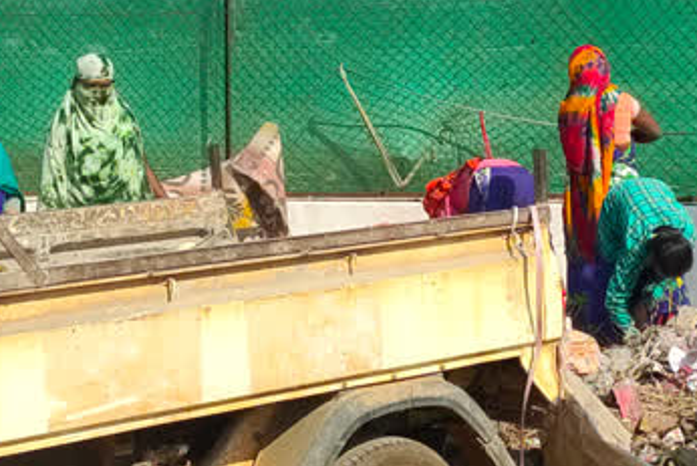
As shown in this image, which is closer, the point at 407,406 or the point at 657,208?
the point at 407,406

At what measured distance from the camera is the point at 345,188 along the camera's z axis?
10426mm

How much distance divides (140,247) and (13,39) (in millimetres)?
5361

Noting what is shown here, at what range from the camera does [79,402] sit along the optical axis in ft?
14.0

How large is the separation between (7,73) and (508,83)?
3.70m

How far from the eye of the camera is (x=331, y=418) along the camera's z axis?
486 centimetres

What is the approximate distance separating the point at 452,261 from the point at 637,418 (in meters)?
2.01

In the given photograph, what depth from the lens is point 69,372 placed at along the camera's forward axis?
168 inches

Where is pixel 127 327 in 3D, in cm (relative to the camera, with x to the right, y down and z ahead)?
(-60, 26, 436)

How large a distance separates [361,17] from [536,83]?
4.11 feet

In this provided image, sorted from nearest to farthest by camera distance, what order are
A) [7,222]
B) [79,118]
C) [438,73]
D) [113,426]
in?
[113,426], [7,222], [79,118], [438,73]

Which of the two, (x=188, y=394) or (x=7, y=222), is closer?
(x=188, y=394)

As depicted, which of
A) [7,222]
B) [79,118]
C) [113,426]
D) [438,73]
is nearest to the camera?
[113,426]

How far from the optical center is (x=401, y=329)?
16.5 feet

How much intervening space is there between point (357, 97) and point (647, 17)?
6.33 ft

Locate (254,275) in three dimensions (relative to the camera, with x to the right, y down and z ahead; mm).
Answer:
(-277, 125, 4724)

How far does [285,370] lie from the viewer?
4.74 m

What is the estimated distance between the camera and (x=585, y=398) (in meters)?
5.65

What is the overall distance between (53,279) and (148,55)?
681 cm

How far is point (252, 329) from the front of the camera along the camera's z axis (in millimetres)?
4644

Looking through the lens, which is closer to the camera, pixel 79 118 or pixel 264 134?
pixel 264 134

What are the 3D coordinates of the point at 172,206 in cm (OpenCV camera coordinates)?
(-72, -11, 653)

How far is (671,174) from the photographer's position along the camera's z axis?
9599 millimetres
